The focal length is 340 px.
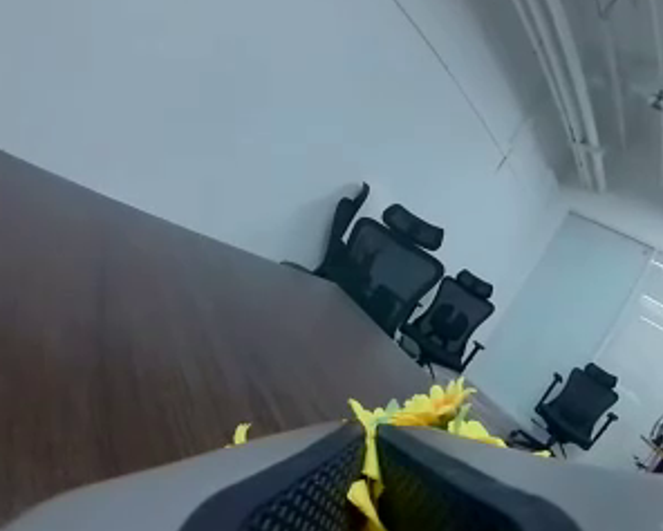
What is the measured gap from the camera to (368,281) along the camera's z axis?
162.3cm

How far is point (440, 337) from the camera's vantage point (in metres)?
2.507

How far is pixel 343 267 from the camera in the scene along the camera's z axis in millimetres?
1680

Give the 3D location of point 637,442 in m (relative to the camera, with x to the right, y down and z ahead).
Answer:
(2.644, 1.641, 2.099)

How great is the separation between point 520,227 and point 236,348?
3442 millimetres

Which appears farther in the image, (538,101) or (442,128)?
(538,101)

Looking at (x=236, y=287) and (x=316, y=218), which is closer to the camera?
(x=236, y=287)

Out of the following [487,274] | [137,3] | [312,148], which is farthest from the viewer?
[487,274]

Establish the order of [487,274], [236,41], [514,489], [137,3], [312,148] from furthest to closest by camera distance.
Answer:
[487,274] > [312,148] > [236,41] > [137,3] > [514,489]

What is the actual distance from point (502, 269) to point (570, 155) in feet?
5.108

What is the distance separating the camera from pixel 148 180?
1.455 meters

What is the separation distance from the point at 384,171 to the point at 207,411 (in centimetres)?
193.7

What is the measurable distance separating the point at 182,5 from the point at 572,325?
3.824m

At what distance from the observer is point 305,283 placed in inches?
30.39

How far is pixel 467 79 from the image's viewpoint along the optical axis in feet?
6.565

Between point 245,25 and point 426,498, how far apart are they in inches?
67.86

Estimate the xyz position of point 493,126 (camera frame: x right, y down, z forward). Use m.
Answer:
(1.254, -1.094, 2.319)

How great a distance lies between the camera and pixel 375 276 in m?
1.612

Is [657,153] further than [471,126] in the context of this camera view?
Yes

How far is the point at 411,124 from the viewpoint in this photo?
195.6 centimetres

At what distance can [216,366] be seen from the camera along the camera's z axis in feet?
1.107

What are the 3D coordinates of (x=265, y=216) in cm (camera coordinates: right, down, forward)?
(-35.8, -26.3, 180.6)

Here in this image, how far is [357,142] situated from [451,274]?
1.530 metres
